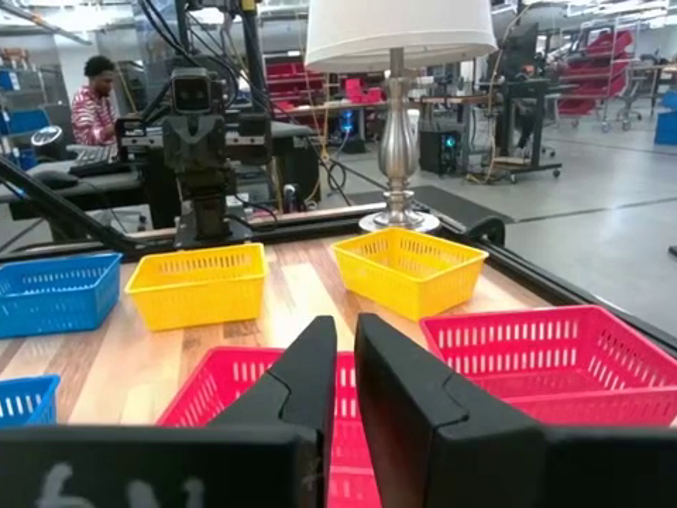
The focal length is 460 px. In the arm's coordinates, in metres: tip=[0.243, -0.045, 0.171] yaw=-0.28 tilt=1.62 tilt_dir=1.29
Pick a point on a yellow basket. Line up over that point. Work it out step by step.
Yellow basket: at (192, 288)
Where the gripper would land: below the picture
Error right in the picture ~ -0.145 m
Error up in the picture ~ 0.364 m
Picture right, in the arm's axes = (cos(yaw), sin(yaw)) = (cos(-0.28), sin(-0.28)) = (0.961, -0.276)
Picture up, in the arm's axes = (-sin(yaw), cos(yaw)) = (0.276, 0.961)
Move = error right * picture right + error up * picture up = -0.145 * (0.961, -0.276) + 0.364 * (0.276, 0.961) = (-0.039, 0.390) m
New position = tip + move = (0.243, -0.045) + (-0.039, 0.390) = (0.204, 0.345) m
Distance to move = sqrt((-0.039)**2 + 0.390**2) = 0.392 m
Lined up to begin with (within 0.02 m)? 0.392 >= 0.02, so no
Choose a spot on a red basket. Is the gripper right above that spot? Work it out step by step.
Red basket: at (559, 360)
Where the gripper would land: below the picture
Error right in the picture ~ 0.186 m
Error up in the picture ~ 0.241 m
Picture right, in the arm's axes = (cos(yaw), sin(yaw)) = (cos(-0.28), sin(-0.28)) = (0.961, -0.276)
Picture up, in the arm's axes = (-sin(yaw), cos(yaw)) = (0.276, 0.961)
Move = error right * picture right + error up * picture up = 0.186 * (0.961, -0.276) + 0.241 * (0.276, 0.961) = (0.245, 0.180) m
New position = tip + move = (0.243, -0.045) + (0.245, 0.180) = (0.488, 0.135) m
Distance to move = sqrt(0.245**2 + 0.180**2) = 0.304 m
Lined up (within 0.02 m)? 0.304 >= 0.02, so no
